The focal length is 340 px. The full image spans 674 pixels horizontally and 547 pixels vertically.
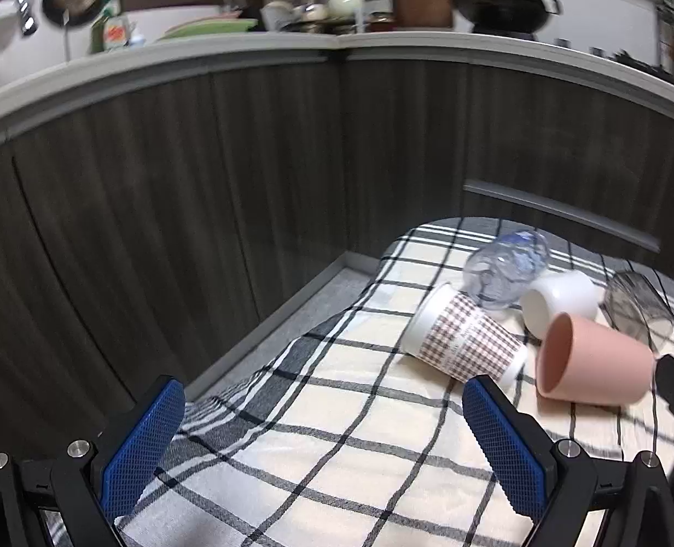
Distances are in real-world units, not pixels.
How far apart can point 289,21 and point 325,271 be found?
3.664 ft

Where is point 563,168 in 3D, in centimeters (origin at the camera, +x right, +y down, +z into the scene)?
(55.8, -26.1, 65.9)

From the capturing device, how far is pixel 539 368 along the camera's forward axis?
0.264 m

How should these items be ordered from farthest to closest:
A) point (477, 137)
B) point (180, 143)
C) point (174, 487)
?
point (477, 137)
point (180, 143)
point (174, 487)

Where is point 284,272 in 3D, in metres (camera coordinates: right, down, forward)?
(-0.147, -0.002, 0.942)

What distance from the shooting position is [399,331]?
324 mm

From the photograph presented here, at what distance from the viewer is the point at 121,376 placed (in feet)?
1.824

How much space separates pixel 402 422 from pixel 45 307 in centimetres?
55.3

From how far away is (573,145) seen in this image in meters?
0.616

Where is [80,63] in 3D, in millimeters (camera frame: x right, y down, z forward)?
(-376, -320, 314)

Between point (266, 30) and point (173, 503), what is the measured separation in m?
1.505

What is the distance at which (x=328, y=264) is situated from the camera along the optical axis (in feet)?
3.719

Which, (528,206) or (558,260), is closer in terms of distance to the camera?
(558,260)

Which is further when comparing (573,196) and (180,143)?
(573,196)

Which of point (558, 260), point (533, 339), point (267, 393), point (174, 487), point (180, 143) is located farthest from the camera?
point (180, 143)

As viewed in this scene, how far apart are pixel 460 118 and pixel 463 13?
1.383ft

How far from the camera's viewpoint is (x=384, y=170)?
3.143ft

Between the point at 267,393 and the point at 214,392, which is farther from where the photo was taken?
the point at 214,392

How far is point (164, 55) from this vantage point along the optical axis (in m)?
0.432

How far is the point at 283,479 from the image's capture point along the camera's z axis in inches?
7.96

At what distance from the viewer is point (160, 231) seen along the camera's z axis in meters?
0.566

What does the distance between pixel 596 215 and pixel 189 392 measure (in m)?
1.120

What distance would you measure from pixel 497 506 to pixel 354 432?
0.123 m
